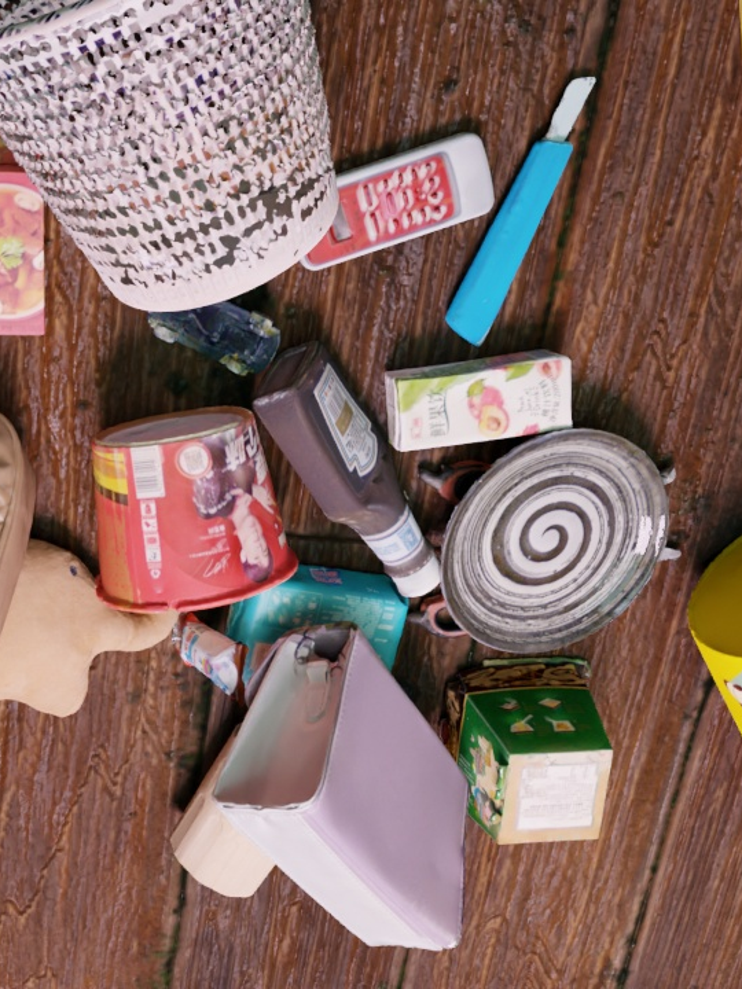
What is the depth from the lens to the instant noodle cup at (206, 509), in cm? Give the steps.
Edge pixels: (96, 558), (297, 559)
Real span parallel to the image plane ≈ 13.3 cm
Apparent span = sqrt((297 - 96)^2 + (559 - 558)^2) = 201 px
Focal length ≈ 1260 px
Depth = focal length * real span / apparent span = 1260 * 13.3 / 201 = 83.4 cm
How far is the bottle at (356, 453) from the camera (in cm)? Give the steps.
Edge pixels: (277, 356), (428, 594)
Real span parallel to the image plane ≈ 19.4 cm
Apparent span = sqrt((428 - 277)^2 + (594 - 356)^2) = 282 px
Depth = focal length * real span / apparent span = 1260 * 19.4 / 282 = 86.7 cm
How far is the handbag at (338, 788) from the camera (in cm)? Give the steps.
Edge pixels: (355, 630), (357, 937)
Real span parallel to the image plane ≈ 21.0 cm
Apparent span = sqrt((357 - 355)^2 + (937 - 630)^2) = 307 px
Depth = focal length * real span / apparent span = 1260 * 21.0 / 307 = 86.2 cm
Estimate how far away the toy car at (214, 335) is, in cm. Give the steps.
Edge pixels: (150, 313), (267, 366)
Real span parallel to the image plane ≈ 8.6 cm
Apparent span = sqrt((267 - 150)^2 + (366 - 313)^2) = 128 px
Depth = focal length * real span / apparent span = 1260 * 8.6 / 128 = 84.7 cm
